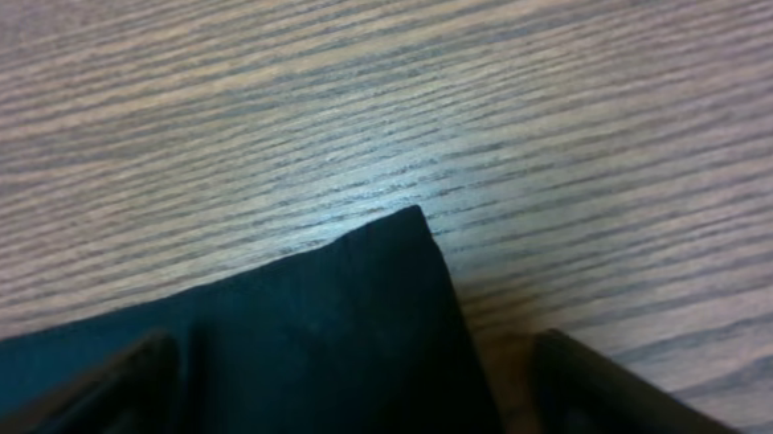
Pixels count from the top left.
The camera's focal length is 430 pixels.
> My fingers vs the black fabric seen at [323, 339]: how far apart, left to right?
0.7 centimeters left
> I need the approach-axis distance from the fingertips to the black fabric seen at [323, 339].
0.8 centimeters
